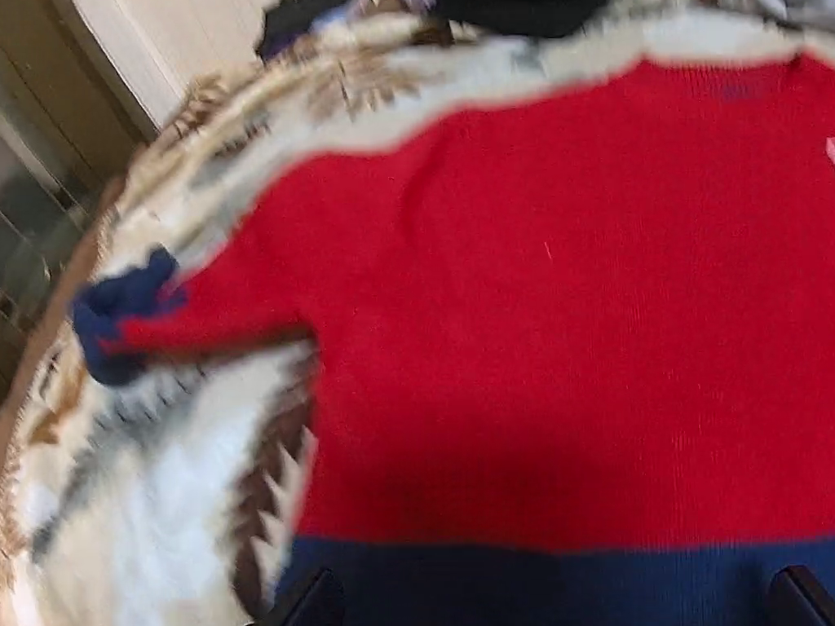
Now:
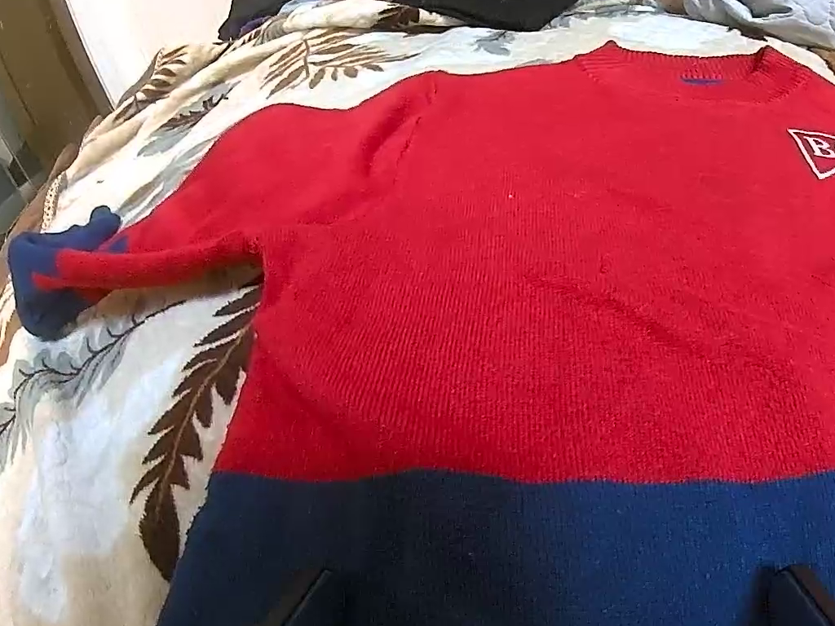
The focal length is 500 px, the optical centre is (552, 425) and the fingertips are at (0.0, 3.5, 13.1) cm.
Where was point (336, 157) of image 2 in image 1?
[379, 210]
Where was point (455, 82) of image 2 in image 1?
[489, 118]
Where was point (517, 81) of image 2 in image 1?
[552, 113]
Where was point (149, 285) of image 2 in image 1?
[212, 340]
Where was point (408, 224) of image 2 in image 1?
[450, 279]
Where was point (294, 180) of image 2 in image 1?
[340, 235]
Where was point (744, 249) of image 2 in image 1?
[772, 295]
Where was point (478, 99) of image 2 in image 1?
[513, 137]
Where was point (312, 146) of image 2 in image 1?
[354, 197]
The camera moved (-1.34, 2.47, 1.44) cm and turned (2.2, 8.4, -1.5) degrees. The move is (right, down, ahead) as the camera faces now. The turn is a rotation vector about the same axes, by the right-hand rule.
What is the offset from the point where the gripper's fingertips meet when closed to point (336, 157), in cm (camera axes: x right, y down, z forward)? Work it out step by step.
Match in image 1: (379, 210)
Lens distortion: too large to triangulate
Depth by eye ≈ 19.8 cm
Right of the camera ≈ -10.3 cm
Down from the camera ≈ -12.8 cm
From the fingertips = (right, down, depth) − fingertips = (-10.3, -12.8, 19.8) − (0.0, 3.5, 13.1) = (-10.3, -16.3, 6.7) cm
Between the fingers? no
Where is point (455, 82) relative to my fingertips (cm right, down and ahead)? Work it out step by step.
Match in image 1: (489, 118)
Lens distortion: too large to triangulate
Depth by eye ≈ 23.7 cm
Right of the camera ≈ -5.6 cm
Down from the camera ≈ -19.9 cm
From the fingertips = (right, down, depth) − fingertips = (-5.6, -19.9, 23.7) − (0.0, 3.5, 13.1) = (-5.6, -23.4, 10.6) cm
Between the fingers? no
